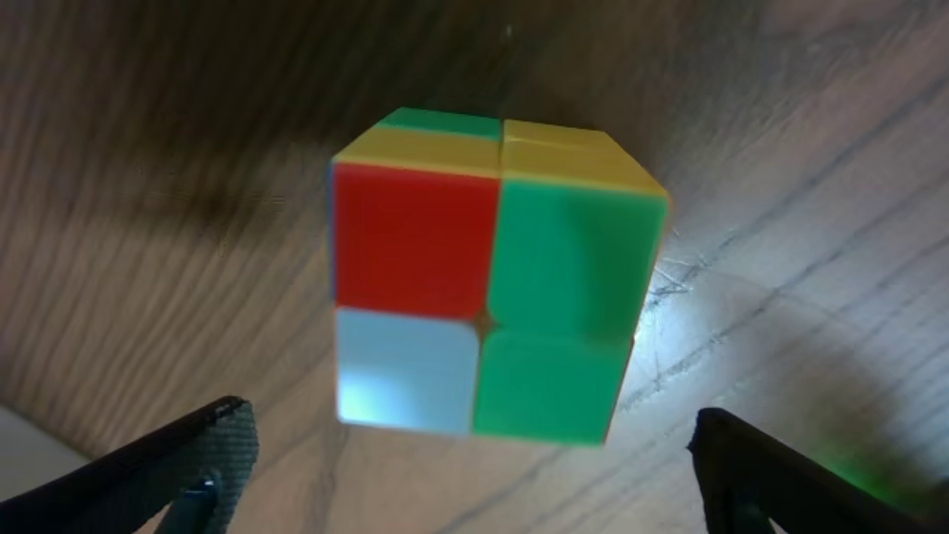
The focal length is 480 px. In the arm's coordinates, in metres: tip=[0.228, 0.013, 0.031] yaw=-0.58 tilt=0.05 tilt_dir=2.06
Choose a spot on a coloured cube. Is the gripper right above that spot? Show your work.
Coloured cube: at (498, 217)
Going straight down, the gripper lands at: (477, 324)
Gap right in the image ≈ 0.005 m
Gap up in the image ≈ 0.047 m
Image right, in the arm's axes = (cos(yaw), sin(yaw)) = (cos(-0.58), sin(-0.58)) = (0.836, -0.548)
Image up, in the arm's axes = (-sin(yaw), cos(yaw)) = (0.548, 0.836)
Move = gap right × image right + gap up × image up = 0.005 × (0.836, -0.548) + 0.047 × (0.548, 0.836) = (0.030, 0.037) m
Target = tip + move = (0.228, 0.013) + (0.030, 0.037) = (0.258, 0.050) m
Distance to move = √(0.030² + 0.037²) = 0.048 m
Lined up (within 0.02 m)? 0.048 ≥ 0.02, so no
